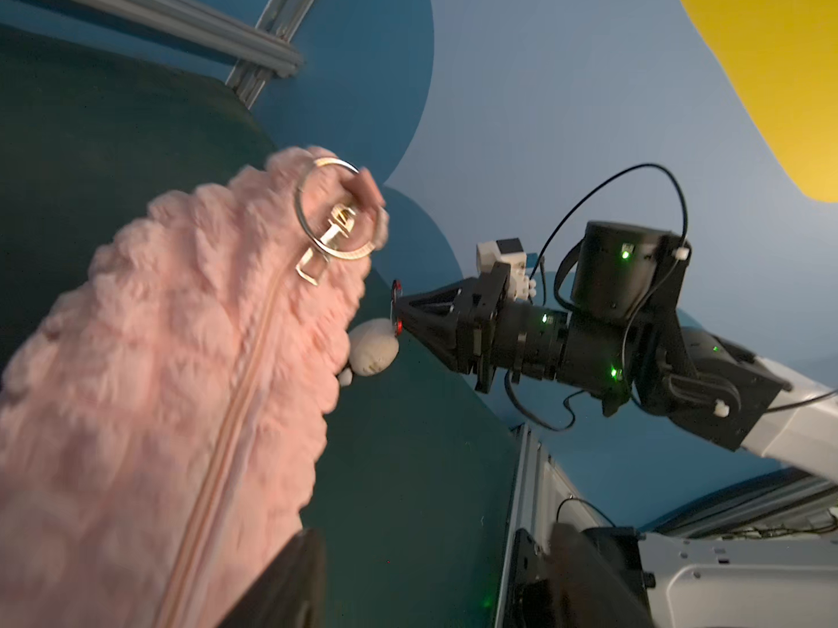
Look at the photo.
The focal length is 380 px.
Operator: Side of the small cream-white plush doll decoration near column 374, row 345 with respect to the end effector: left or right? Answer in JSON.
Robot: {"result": "left"}
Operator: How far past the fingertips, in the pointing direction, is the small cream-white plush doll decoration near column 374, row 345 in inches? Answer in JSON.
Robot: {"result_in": 9.2}
